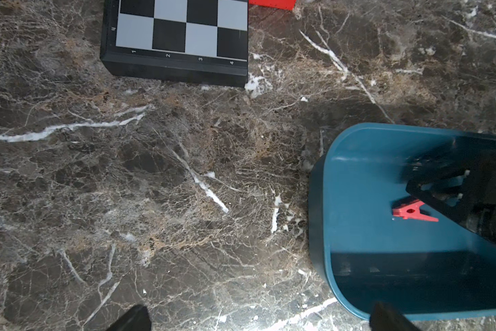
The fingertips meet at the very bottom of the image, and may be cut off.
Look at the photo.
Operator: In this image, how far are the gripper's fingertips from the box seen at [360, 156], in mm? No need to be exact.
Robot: 233
